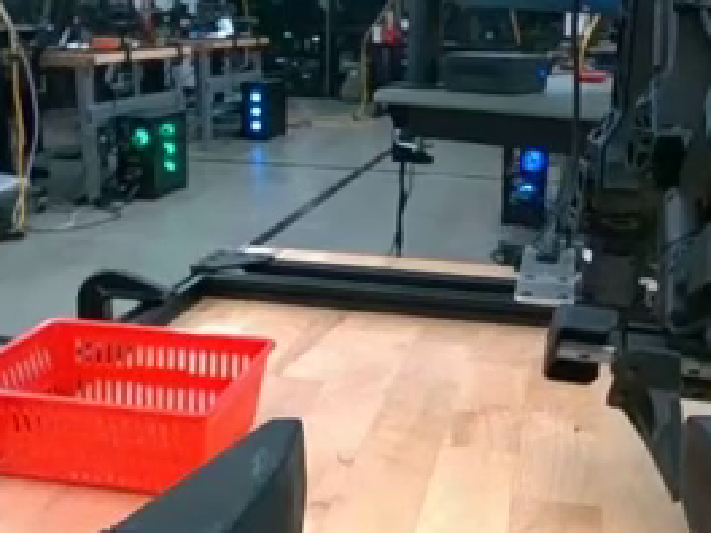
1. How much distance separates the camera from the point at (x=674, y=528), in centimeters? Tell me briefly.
The range from the camera to the point at (x=674, y=528) is 44.5 centimeters.
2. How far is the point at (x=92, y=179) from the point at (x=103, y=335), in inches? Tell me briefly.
The point at (x=92, y=179) and the point at (x=103, y=335) are 162.8 inches apart.
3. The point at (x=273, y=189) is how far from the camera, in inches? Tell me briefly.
The point at (x=273, y=189) sits 180.7 inches from the camera.
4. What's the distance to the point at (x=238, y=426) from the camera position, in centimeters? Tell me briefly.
The depth of the point at (x=238, y=426) is 51.5 centimeters.
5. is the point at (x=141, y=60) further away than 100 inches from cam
yes
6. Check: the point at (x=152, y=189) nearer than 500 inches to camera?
yes
